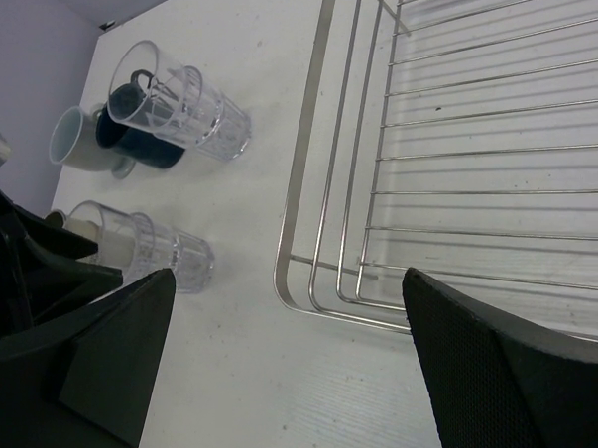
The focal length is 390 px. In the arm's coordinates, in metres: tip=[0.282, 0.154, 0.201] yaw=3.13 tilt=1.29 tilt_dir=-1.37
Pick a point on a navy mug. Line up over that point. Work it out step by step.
Navy mug: pixel (130, 142)
Where the gripper would land: (433, 318)
Error right in the picture ≈ -0.308 m
Error up in the picture ≈ 0.219 m
Picture right, in the arm's axes = (cos(yaw), sin(yaw)) = (cos(3.13), sin(3.13)) = (-1.000, 0.012)
Picture up, in the arm's axes = (-sin(yaw), cos(yaw)) = (-0.012, -1.000)
Move = error right * picture right + error up * picture up = -0.308 * (-1.000, 0.012) + 0.219 * (-0.012, -1.000) = (0.305, -0.223) m
Goal = tip + move = (0.282, 0.154) + (0.305, -0.223) = (0.587, -0.069) m
Distance to move = sqrt(0.305^2 + (-0.223)^2) = 0.378 m
Lined up before moving (within 0.02 m)? 0.378 >= 0.02, so no
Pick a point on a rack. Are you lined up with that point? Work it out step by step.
Rack: pixel (450, 167)
Where the gripper would land: (433, 318)
Error right in the picture ≈ 0.029 m
Error up in the picture ≈ 0.117 m
Picture right, in the arm's axes = (cos(yaw), sin(yaw)) = (cos(3.13), sin(3.13)) = (-1.000, 0.012)
Picture up, in the arm's axes = (-sin(yaw), cos(yaw)) = (-0.012, -1.000)
Move = error right * picture right + error up * picture up = 0.029 * (-1.000, 0.012) + 0.117 * (-0.012, -1.000) = (-0.030, -0.117) m
Goal = tip + move = (0.282, 0.154) + (-0.030, -0.117) = (0.252, 0.037) m
Distance to move = sqrt((-0.030)^2 + (-0.117)^2) = 0.121 m
Lined up (within 0.02 m)? 0.121 >= 0.02, so no
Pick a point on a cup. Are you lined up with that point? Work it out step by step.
Cup: pixel (161, 97)
Where the gripper would land: (433, 318)
Error right in the picture ≈ -0.187 m
Error up in the picture ≈ 0.202 m
Picture right, in the arm's axes = (cos(yaw), sin(yaw)) = (cos(3.13), sin(3.13)) = (-1.000, 0.012)
Picture up, in the arm's axes = (-sin(yaw), cos(yaw)) = (-0.012, -1.000)
Move = error right * picture right + error up * picture up = -0.187 * (-1.000, 0.012) + 0.202 * (-0.012, -1.000) = (0.185, -0.204) m
Goal = tip + move = (0.282, 0.154) + (0.185, -0.204) = (0.467, -0.050) m
Distance to move = sqrt(0.185^2 + (-0.204)^2) = 0.275 m
Lined up (within 0.02 m)? 0.275 >= 0.02, so no
